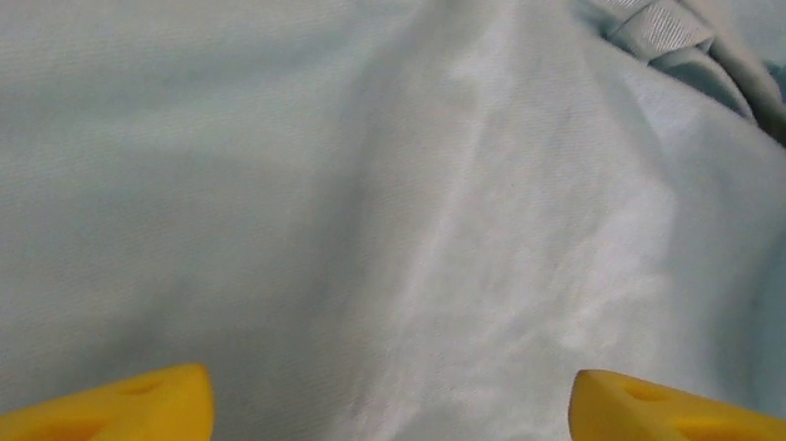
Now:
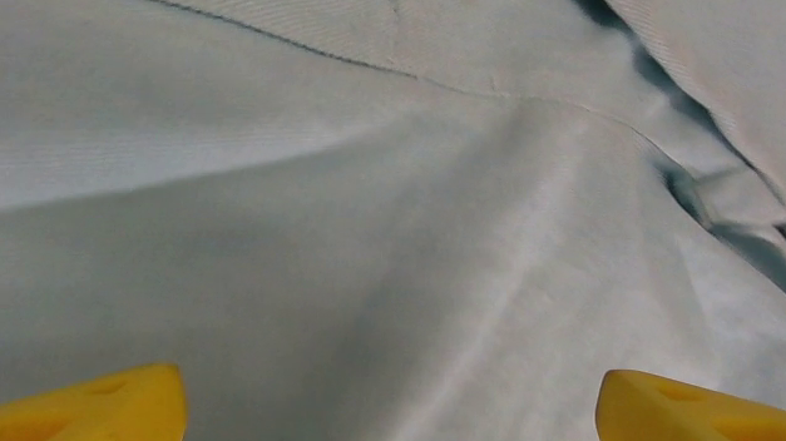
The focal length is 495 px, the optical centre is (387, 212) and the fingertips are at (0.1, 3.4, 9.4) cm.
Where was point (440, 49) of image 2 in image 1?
out of view
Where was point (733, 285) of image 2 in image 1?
[680, 109]
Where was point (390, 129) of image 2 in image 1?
[333, 18]
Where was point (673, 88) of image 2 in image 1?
out of view
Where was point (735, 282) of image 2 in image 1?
[681, 107]
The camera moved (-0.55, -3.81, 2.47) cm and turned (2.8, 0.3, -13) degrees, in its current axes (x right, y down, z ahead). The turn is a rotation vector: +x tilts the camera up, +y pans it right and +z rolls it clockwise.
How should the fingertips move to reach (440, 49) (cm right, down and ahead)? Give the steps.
In image 1: out of view, so can't triangulate
Depth ≈ 16.1 cm
Right of the camera = (x - centre x) * depth / focal length = (440 - 387) * 16.1 / 495 = 1.7 cm
Down from the camera = (y - centre y) * depth / focal length = (49 - 212) * 16.1 / 495 = -5.3 cm
Offset = (right, down, depth) - fingertips = (1.7, -5.3, 16.1) - (0.1, 3.4, 9.4) = (1.6, -8.7, 6.7) cm
Between the fingers? no
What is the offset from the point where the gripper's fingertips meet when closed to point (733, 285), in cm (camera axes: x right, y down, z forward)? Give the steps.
In image 1: (680, 109)
Lens distortion: small
Corrected for the turn = (680, 109) rotated by (-2.8, -0.3, 13) degrees = (688, 201)
Disparity in y = 201 - 285 = -84 px
Pixels from centre = 201 - 212 = -11 px
Depth = (focal length * move down - pixels from centre * move ahead) / disparity = (495 * (-3.81) - (-11) * 2.47) / (-84) = (-1885.95 - (-27.17)) / (-84) = -1858.78 / (-84) = 22.1 cm
Right of the camera ≈ 15.7 cm
Down from the camera ≈ 3.3 cm
Offset = (right, down, depth) - fingertips = (15.7, 3.3, 22.1) - (0.1, 3.4, 9.4) = (15.6, -0.1, 12.7) cm
Between the fingers? no
